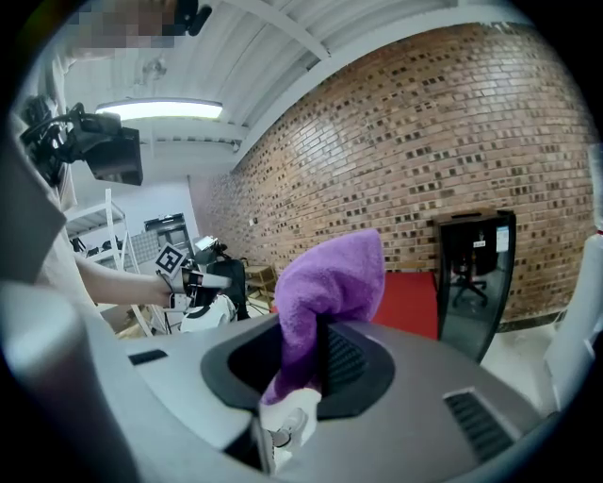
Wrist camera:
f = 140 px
distance camera to pixel (185,235): 4879 millimetres.
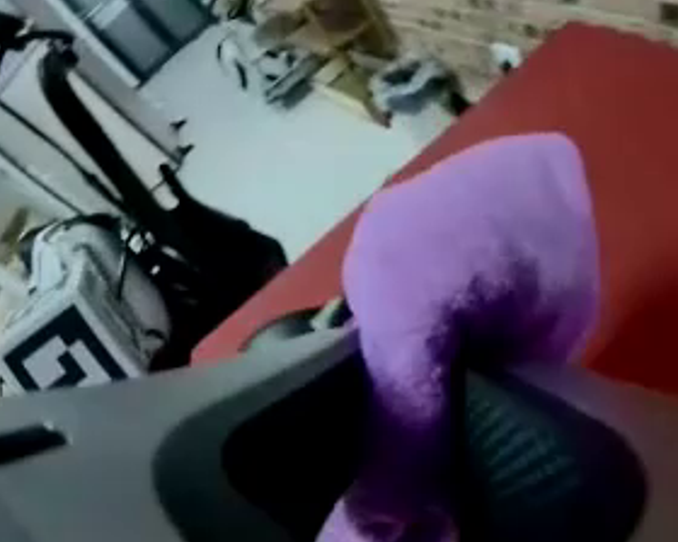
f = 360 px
distance camera to pixel (654,260): 204 millimetres.
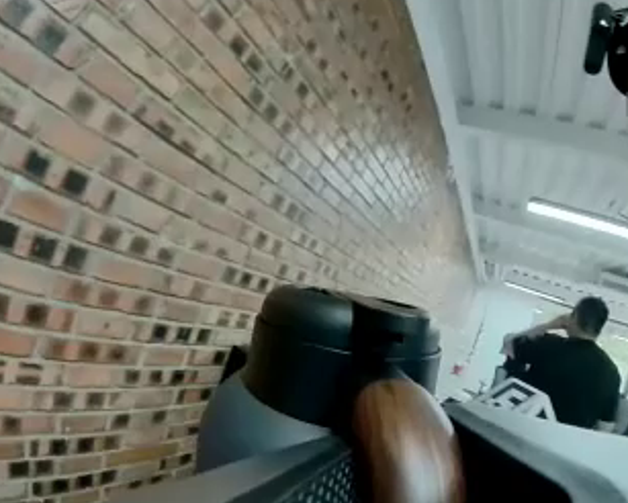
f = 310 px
distance camera to pixel (395,193): 1511 millimetres.
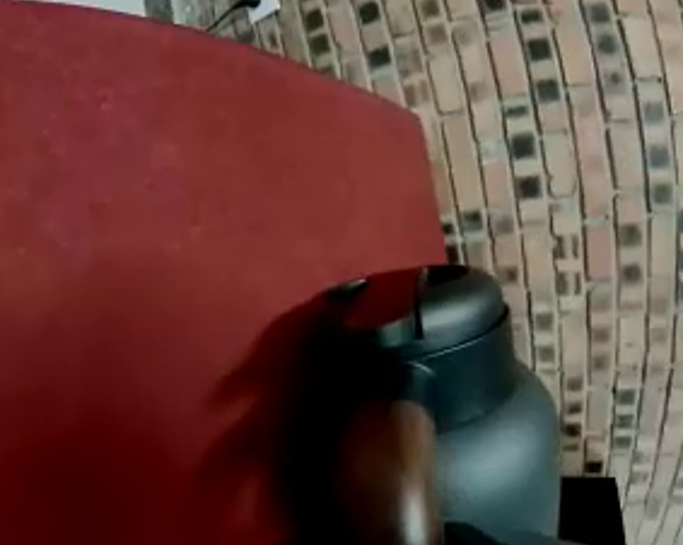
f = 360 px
distance camera to pixel (604,382): 633 millimetres.
